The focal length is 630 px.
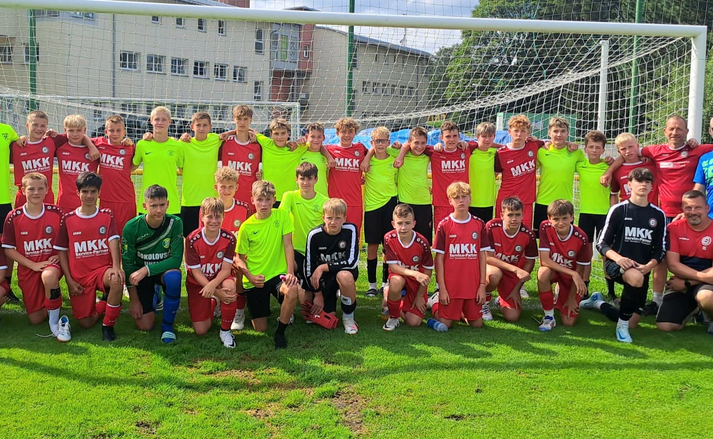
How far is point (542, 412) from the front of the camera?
3514mm

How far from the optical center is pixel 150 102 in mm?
8051

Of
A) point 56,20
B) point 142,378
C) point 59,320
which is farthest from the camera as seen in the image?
point 56,20

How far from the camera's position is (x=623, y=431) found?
11.0 feet

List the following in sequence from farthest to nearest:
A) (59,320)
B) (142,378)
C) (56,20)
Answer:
1. (56,20)
2. (59,320)
3. (142,378)

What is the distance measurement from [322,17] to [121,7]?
1668 millimetres

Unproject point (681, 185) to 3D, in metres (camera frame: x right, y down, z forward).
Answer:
(2.72, -0.29, 5.61)

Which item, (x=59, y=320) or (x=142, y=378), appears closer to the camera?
(x=142, y=378)

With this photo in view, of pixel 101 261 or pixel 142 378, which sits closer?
pixel 142 378

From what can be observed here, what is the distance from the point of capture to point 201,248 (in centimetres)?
450

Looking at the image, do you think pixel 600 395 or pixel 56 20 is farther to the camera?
pixel 56 20

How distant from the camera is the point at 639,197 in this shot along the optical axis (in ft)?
16.6

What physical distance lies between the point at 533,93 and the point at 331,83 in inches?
117

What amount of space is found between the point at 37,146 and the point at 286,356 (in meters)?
2.83

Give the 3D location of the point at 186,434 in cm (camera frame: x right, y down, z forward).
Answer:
(-83, 105, 307)

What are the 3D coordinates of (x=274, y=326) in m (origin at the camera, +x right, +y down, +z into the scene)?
(-0.63, 0.81, 4.80)

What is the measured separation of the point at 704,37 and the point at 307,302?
4489 mm

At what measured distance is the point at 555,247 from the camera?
5245 mm

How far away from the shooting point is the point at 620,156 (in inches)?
223

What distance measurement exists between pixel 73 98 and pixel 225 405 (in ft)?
18.0

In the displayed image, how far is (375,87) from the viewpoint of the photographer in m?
7.90

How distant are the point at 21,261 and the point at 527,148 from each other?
4.32 metres

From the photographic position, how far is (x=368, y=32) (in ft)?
22.9
